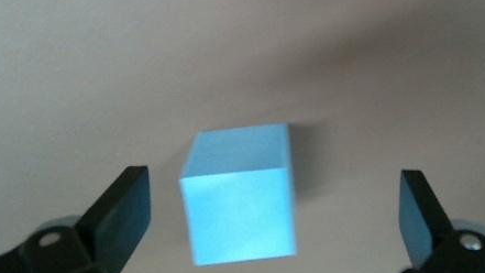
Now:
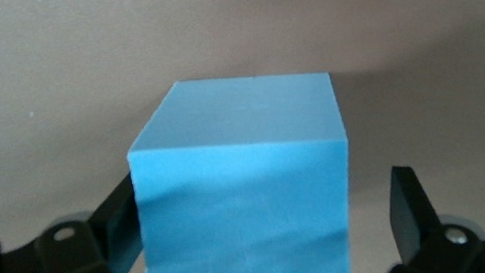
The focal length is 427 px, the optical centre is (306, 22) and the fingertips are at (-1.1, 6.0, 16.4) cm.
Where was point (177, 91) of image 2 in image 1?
[200, 139]
